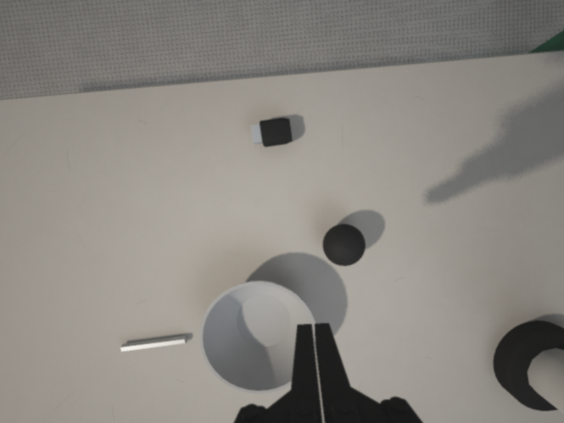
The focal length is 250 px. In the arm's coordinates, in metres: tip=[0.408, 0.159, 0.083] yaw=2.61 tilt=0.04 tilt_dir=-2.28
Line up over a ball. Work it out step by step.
Ball: at (343, 245)
Spot straight below the gripper: (304, 265)
Offset right in the image ≈ 0.035 m
Offset up in the image ≈ 0.026 m
Image right, in the arm's axes = (cos(yaw), sin(yaw)) = (cos(2.61), sin(2.61)) = (-0.862, 0.507)
Image up, in the arm's axes = (-sin(yaw), cos(yaw)) = (-0.507, -0.862)
Move = offset right * image right + offset up * image up = 0.035 * (-0.862, 0.507) + 0.026 * (-0.507, -0.862) = (-0.043, -0.005) m
New position = tip + move = (0.408, 0.159) + (-0.043, -0.005) = (0.365, 0.154) m
Length of the move = sqrt((-0.043)^2 + (-0.005)^2) = 0.043 m
Lined up before moving (within 0.02 m)? 0.043 >= 0.02, so no
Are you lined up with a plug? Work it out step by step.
Plug: at (272, 132)
Spot straight below the gripper: (304, 265)
Offset right in the image ≈ -0.024 m
Offset up in the image ≈ 0.130 m
Image right, in the arm's axes = (cos(yaw), sin(yaw)) = (cos(2.61), sin(2.61)) = (-0.862, 0.507)
Image up, in the arm's axes = (-sin(yaw), cos(yaw)) = (-0.507, -0.862)
Move = offset right * image right + offset up * image up = -0.024 * (-0.862, 0.507) + 0.130 * (-0.507, -0.862) = (-0.045, -0.124) m
New position = tip + move = (0.408, 0.159) + (-0.045, -0.124) = (0.363, 0.035) m
Length of the move = sqrt((-0.045)^2 + (-0.124)^2) = 0.132 m
Lined up (within 0.02 m)? 0.132 >= 0.02, so no
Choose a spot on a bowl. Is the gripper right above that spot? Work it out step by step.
Bowl: at (254, 336)
Spot straight below the gripper: (304, 265)
Offset right in the image ≈ -0.056 m
Offset up in the image ≈ -0.071 m
Image right, in the arm's axes = (cos(yaw), sin(yaw)) = (cos(2.61), sin(2.61)) = (-0.862, 0.507)
Image up, in the arm's axes = (-sin(yaw), cos(yaw)) = (-0.507, -0.862)
Move = offset right * image right + offset up * image up = -0.056 * (-0.862, 0.507) + (-0.071) * (-0.507, -0.862) = (0.084, 0.033) m
New position = tip + move = (0.408, 0.159) + (0.084, 0.033) = (0.492, 0.192) m
Length of the move = sqrt(0.084^2 + 0.033^2) = 0.090 m
Lined up (within 0.02 m)? 0.090 >= 0.02, so no
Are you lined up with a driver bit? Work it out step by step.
Driver bit: at (154, 343)
Spot straight below the gripper: (304, 265)
Offset right in the image ≈ -0.158 m
Offset up in the image ≈ -0.073 m
Image right, in the arm's axes = (cos(yaw), sin(yaw)) = (cos(2.61), sin(2.61)) = (-0.862, 0.507)
Image up, in the arm's axes = (-sin(yaw), cos(yaw)) = (-0.507, -0.862)
Move = offset right * image right + offset up * image up = -0.158 * (-0.862, 0.507) + (-0.073) * (-0.507, -0.862) = (0.173, -0.017) m
New position = tip + move = (0.408, 0.159) + (0.173, -0.017) = (0.581, 0.142) m
Length of the move = sqrt(0.173^2 + (-0.017)^2) = 0.174 m
Lined up (within 0.02 m)? 0.174 >= 0.02, so no
